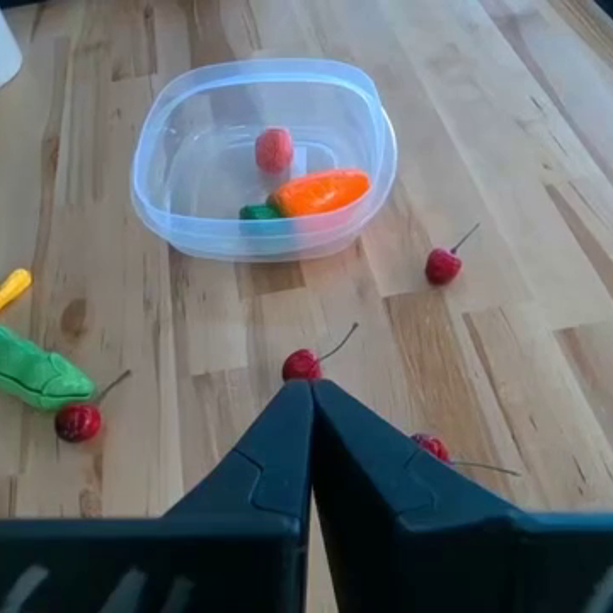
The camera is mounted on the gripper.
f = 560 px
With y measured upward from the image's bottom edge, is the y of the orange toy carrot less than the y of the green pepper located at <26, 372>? No
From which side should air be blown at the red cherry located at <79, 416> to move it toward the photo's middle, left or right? Left
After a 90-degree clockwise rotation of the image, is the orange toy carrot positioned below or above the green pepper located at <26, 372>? Below
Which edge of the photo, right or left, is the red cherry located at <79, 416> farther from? Right
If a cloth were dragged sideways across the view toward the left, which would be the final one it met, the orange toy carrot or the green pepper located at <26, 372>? The green pepper
